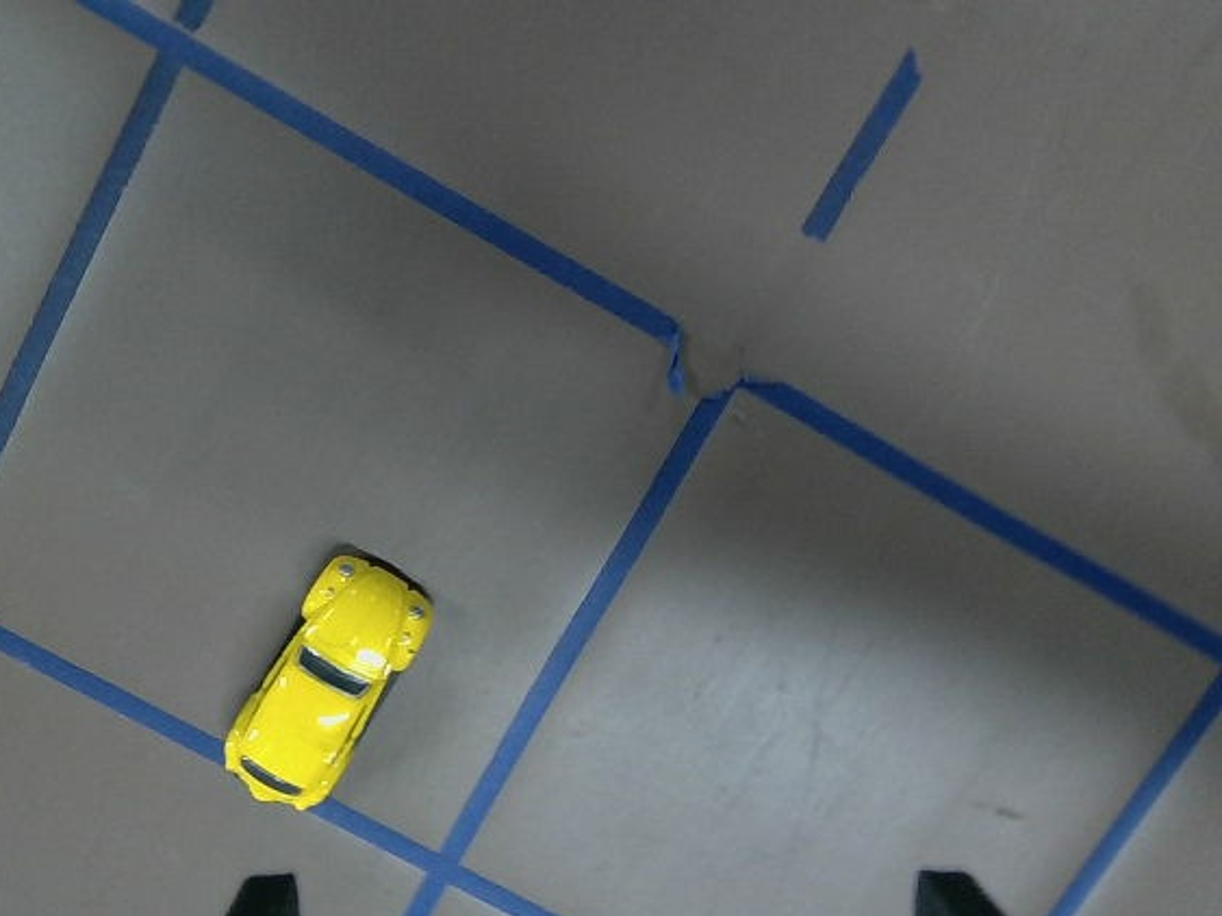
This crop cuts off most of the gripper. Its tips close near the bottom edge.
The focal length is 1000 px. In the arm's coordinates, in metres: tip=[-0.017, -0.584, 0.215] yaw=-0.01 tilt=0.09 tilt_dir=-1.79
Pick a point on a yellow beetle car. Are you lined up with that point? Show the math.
Yellow beetle car: pixel (365, 619)
Spot straight below the gripper: (576, 561)
Gap right in the picture ≈ -0.077 m
Gap up in the picture ≈ -0.016 m
Picture right, in the arm's axes = (cos(yaw), sin(yaw)) = (cos(-0.01), sin(-0.01)) = (1.000, -0.010)
Picture up, in the arm's axes = (-sin(yaw), cos(yaw)) = (0.010, 1.000)
Move = gap right × picture right + gap up × picture up = -0.077 × (1.000, -0.010) + (-0.016) × (0.010, 1.000) = (-0.077, -0.015) m
Goal = tip + move = (-0.017, -0.584) + (-0.077, -0.015) = (-0.094, -0.599) m
Length of the move = √((-0.077)² + (-0.015)²) = 0.078 m
Lined up (within 0.02 m)? 0.078 ≥ 0.02, so no
